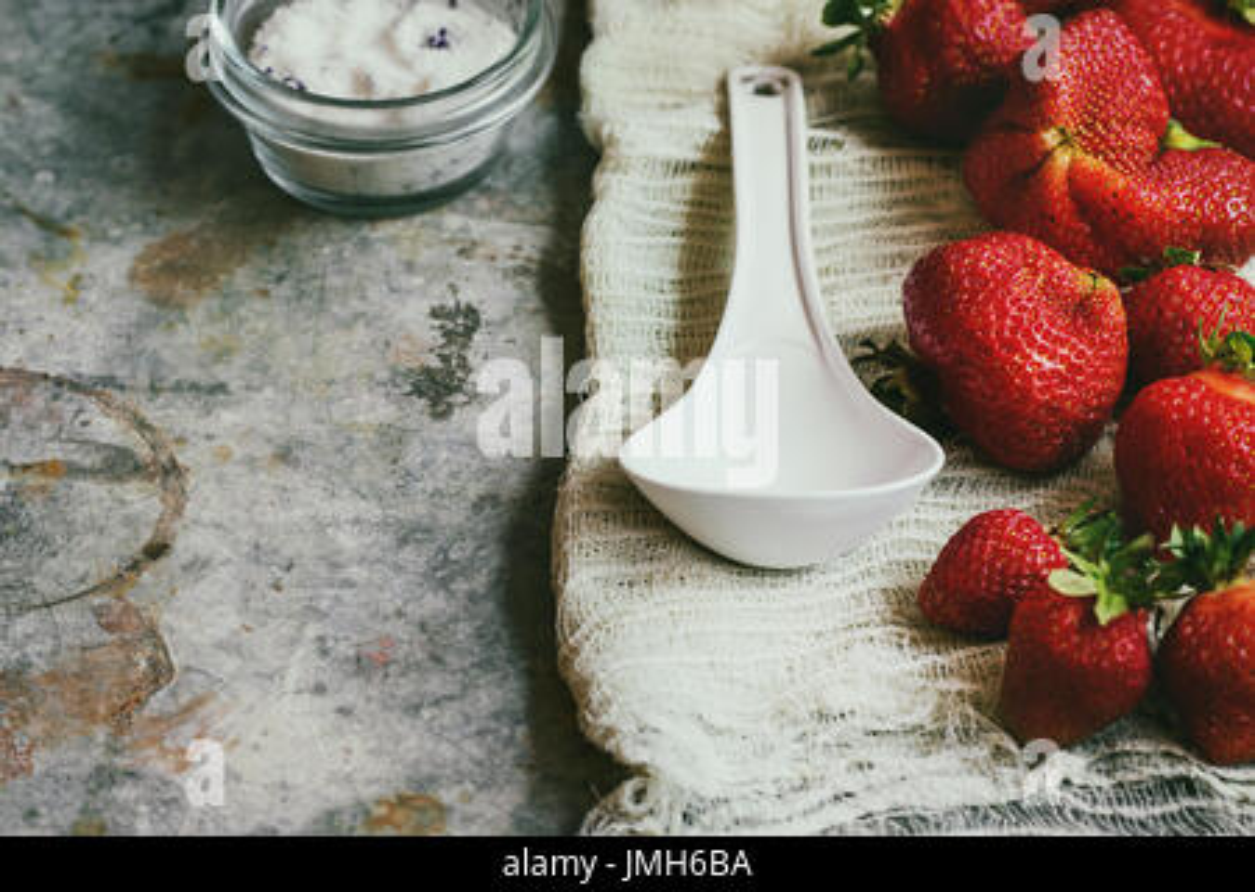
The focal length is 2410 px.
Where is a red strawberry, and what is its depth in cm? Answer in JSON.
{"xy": [1019, 347], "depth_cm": 47.9}
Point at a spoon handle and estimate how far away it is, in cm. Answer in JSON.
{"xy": [771, 216], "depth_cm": 53.1}
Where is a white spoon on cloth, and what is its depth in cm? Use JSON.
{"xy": [776, 380], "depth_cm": 50.4}
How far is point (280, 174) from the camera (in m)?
0.551
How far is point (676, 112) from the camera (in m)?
0.564
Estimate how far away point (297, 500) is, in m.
0.498
